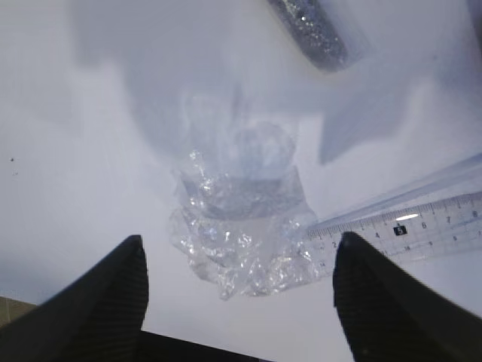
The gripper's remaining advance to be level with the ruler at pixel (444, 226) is 1.4 in.
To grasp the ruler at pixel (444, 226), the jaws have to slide right.
